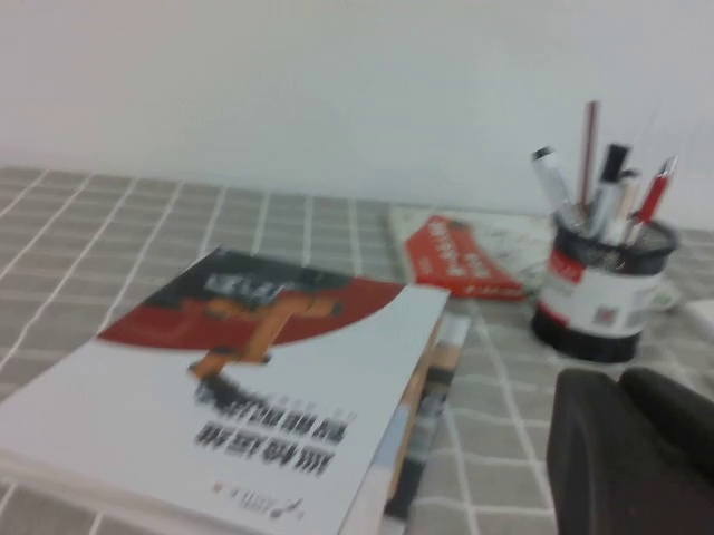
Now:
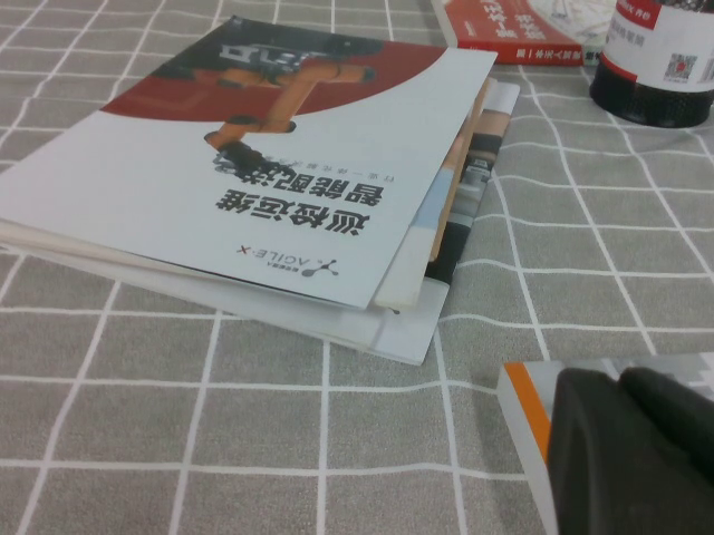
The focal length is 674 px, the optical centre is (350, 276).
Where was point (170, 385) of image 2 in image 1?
out of view
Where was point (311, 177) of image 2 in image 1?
[283, 411]
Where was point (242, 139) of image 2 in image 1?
[222, 370]
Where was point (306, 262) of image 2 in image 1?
[274, 502]
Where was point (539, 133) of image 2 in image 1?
[487, 365]
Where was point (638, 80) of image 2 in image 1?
[571, 324]
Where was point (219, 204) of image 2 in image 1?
[198, 437]
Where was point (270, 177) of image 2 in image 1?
[246, 410]
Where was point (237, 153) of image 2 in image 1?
[217, 384]
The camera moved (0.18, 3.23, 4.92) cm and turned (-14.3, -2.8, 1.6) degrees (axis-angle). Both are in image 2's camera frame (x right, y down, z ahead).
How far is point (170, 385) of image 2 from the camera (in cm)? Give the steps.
In image 1: out of view, so can't triangulate
Estimated depth ~ 26.9 cm
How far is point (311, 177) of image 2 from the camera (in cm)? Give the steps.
In image 1: (283, 411)
Lens distortion: small
With the camera's turn undone = (283, 411) rotated by (14.3, 2.8, -1.6) degrees = (319, 242)
Shift in y = 242 - 177 = 65 px
Pixels from centre = 242 - 276 = -34 px
Depth = (focal length * move down - pixels from centre * move ahead) / shift = (674 * 3.23 - (-34) * 4.92) / 65 = (2177.02 - (-167.28)) / 65 = 2344.3 / 65 = 36.1 cm
